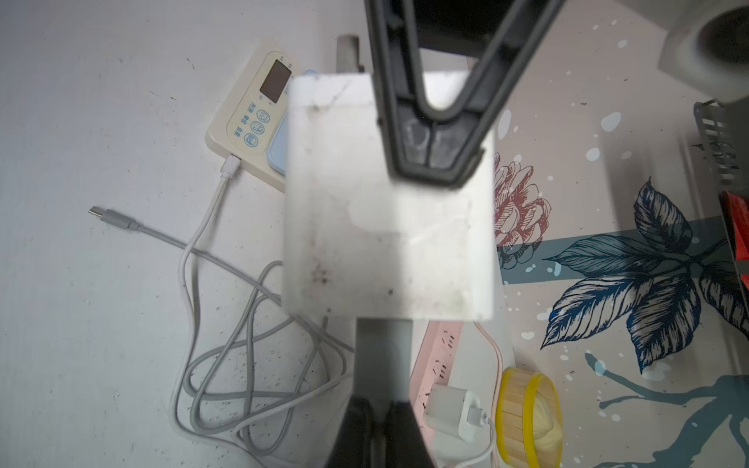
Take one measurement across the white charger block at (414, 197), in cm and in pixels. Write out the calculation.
True span ≈ 5.1 cm
Endpoints: (286, 194), (492, 199)
Apparent span = √((492 − 286)² + (199 − 194)²) = 206 px
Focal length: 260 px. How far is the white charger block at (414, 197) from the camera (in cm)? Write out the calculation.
Distance from the camera = focal length × true span / apparent span = 260 × 5.1 / 206 = 6.4 cm
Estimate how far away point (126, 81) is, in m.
0.210
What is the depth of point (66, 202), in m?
0.180
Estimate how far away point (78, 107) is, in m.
0.190
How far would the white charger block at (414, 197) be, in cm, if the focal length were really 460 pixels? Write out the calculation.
Distance from the camera = focal length × true span / apparent span = 460 × 5.1 / 206 = 11.4 cm
